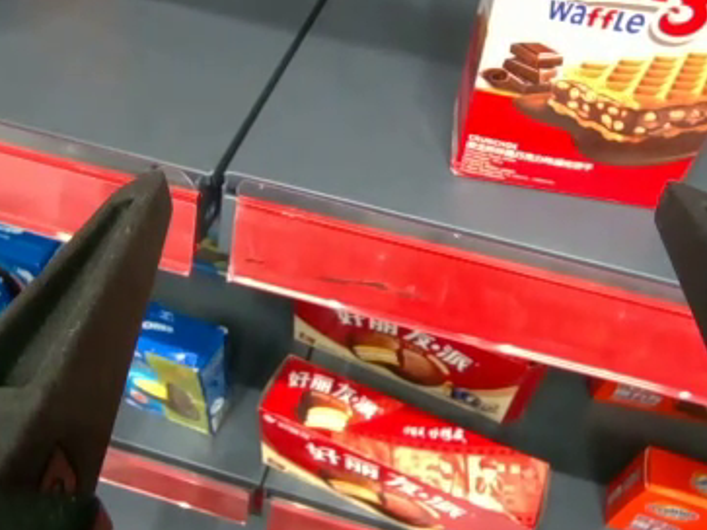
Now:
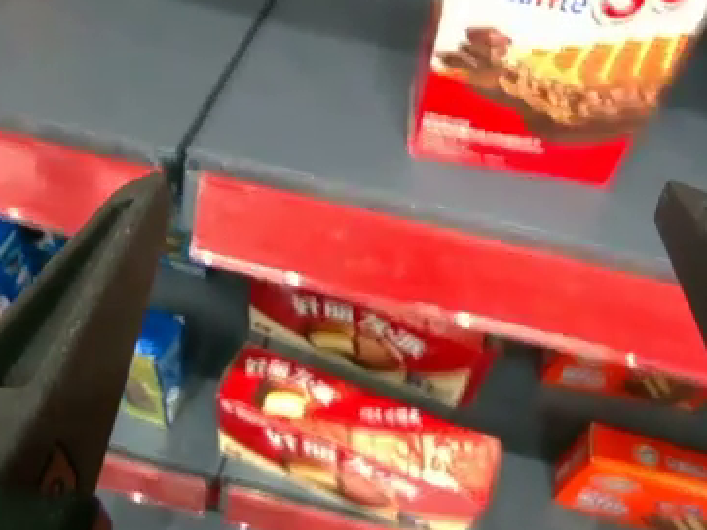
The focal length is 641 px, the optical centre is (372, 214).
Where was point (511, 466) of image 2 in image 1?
[559, 488]
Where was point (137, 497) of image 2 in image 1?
[182, 506]
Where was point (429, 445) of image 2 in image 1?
[474, 466]
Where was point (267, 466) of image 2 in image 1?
[310, 480]
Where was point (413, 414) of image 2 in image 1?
[458, 433]
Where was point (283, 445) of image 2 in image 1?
[325, 460]
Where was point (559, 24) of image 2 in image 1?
[614, 41]
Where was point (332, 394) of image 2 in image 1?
[374, 410]
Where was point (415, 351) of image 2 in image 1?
[461, 366]
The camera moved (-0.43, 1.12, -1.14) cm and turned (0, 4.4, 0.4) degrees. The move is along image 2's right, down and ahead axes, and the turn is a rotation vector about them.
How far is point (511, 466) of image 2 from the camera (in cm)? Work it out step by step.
Same point in image 1: (559, 488)
Lens distortion: small
With the camera's turn undone = (559, 488) rotated by (0, -4.4, -0.4) degrees = (509, 482)
Parallax in y = 482 − 466 = 16 px
Pixels from centre = 482 − 214 = 268 px
Depth = (focal length × move down − pixels from centre × move ahead) ÷ parallax = (641 × 1.12 − 268 × (-1.14)) ÷ 16 = (717.92 − (-305.52)) ÷ 16 = 1023.44 ÷ 16 = 64.0 cm
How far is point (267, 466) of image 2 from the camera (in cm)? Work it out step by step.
Same point in image 1: (310, 480)
Lens distortion: small
With the camera's turn undone = (310, 480) rotated by (0, -4.4, -0.4) degrees = (262, 483)
Parallax in y = 483 − 466 = 17 px
Pixels from centre = 483 − 214 = 269 px
Depth = (focal length × move down − pixels from centre × move ahead) ÷ parallax = (641 × 1.12 − 269 × (-1.14)) ÷ 17 = (717.92 − (-306.66)) ÷ 17 = 1024.58 ÷ 17 = 60.3 cm
